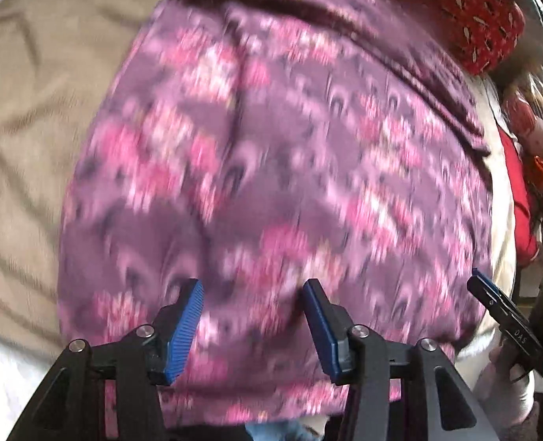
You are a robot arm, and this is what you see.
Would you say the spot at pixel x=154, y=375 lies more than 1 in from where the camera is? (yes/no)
yes
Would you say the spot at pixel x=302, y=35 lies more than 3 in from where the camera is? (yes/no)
yes
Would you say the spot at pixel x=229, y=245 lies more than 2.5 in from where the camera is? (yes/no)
yes
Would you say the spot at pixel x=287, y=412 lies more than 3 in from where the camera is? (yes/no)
yes
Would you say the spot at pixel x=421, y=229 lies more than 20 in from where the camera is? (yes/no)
no
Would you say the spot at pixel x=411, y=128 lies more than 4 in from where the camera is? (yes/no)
yes
